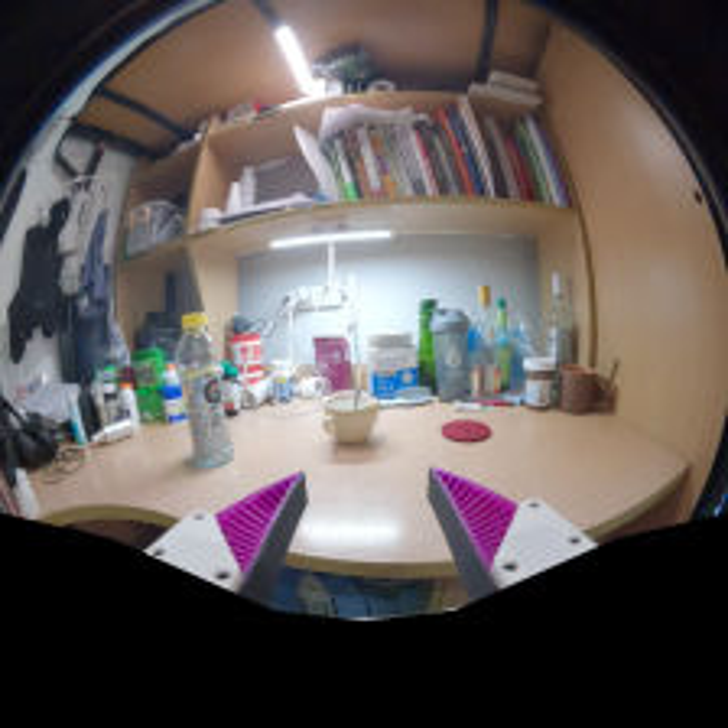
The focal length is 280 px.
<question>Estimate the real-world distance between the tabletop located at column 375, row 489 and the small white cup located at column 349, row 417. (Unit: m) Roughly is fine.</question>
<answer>0.14</answer>
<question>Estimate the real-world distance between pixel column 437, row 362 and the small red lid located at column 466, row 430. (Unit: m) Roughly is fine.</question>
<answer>0.24</answer>
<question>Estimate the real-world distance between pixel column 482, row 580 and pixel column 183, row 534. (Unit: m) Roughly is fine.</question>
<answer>0.10</answer>
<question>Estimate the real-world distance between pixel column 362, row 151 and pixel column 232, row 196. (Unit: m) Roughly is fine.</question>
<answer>0.36</answer>
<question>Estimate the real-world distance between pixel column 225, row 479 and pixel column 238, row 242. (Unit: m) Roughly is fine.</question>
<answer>0.66</answer>
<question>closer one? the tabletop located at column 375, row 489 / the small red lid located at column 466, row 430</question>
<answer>tabletop</answer>
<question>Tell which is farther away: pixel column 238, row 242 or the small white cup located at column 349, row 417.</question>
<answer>pixel column 238, row 242</answer>
